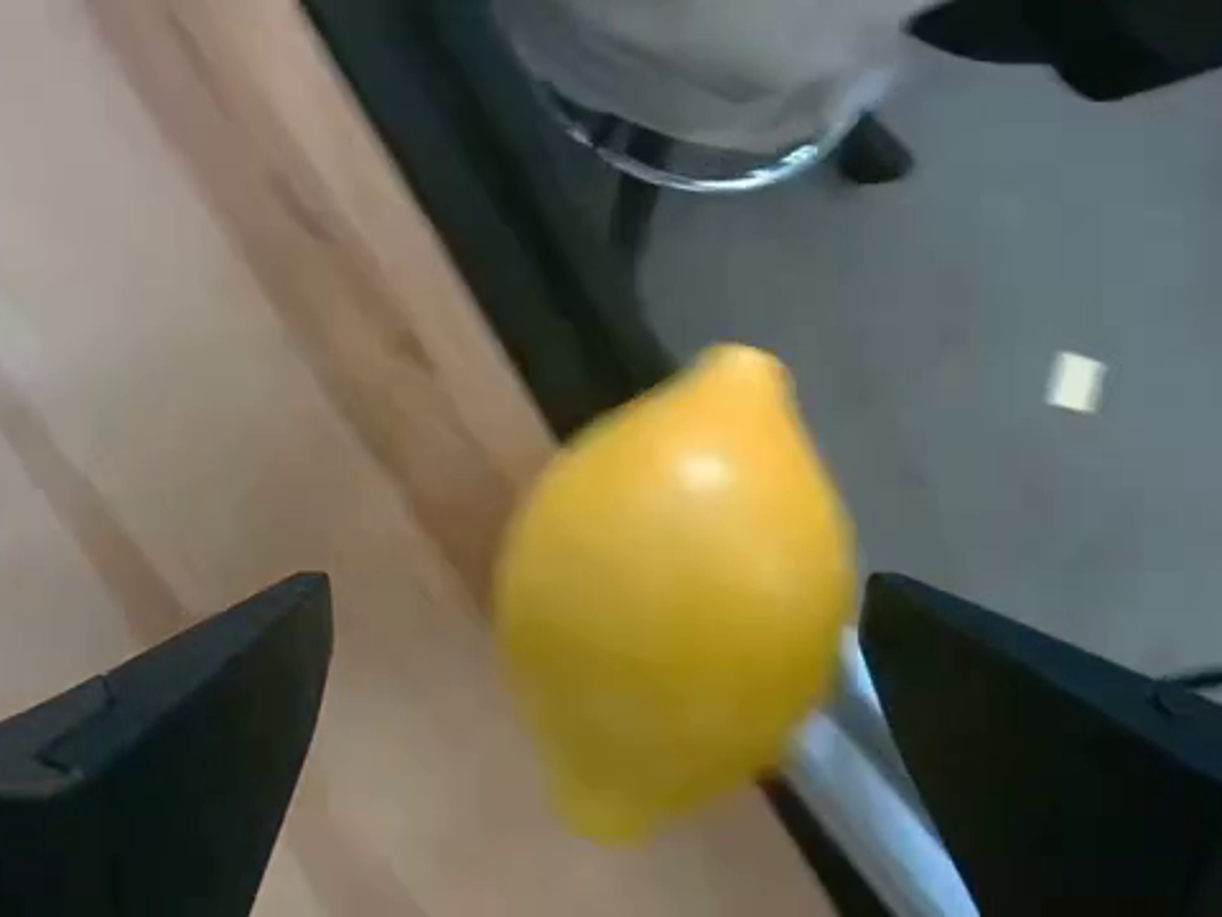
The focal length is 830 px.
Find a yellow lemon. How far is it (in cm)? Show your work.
Pixel: (673, 592)
Opposite edges: (599, 417), (753, 781)
Size in pixels = √((753 − 599)² + (781 − 417)²) = 395 px
Actual size ≈ 4.7 cm
Depth = focal length × actual size / size in pixels = 830 × 4.7 / 395 = 9.9 cm
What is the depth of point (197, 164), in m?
0.103
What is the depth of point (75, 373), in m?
0.102
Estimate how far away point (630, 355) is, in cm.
12.3
